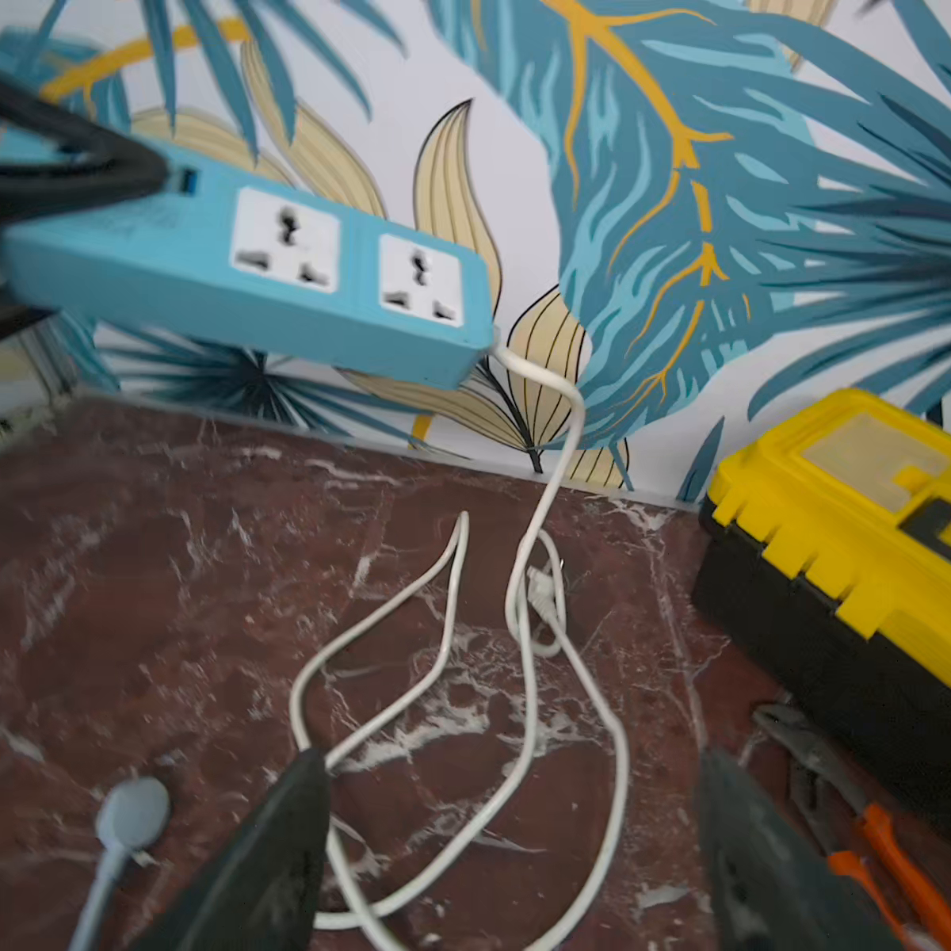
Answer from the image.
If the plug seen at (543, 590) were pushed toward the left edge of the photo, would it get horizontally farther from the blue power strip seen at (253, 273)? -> no
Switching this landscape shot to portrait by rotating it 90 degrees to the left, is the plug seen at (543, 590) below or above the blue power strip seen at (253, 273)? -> above
